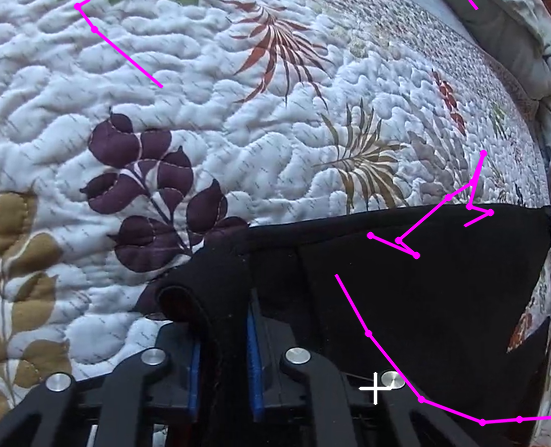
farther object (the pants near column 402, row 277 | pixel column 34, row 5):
pants near column 402, row 277
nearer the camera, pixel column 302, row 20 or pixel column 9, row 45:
pixel column 9, row 45
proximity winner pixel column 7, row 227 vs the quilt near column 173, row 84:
pixel column 7, row 227
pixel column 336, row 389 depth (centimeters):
7
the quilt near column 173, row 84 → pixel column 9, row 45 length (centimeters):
9
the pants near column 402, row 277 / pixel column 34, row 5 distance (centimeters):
27
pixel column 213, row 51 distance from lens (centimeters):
16
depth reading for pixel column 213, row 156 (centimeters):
14
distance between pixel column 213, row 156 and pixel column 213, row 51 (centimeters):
7
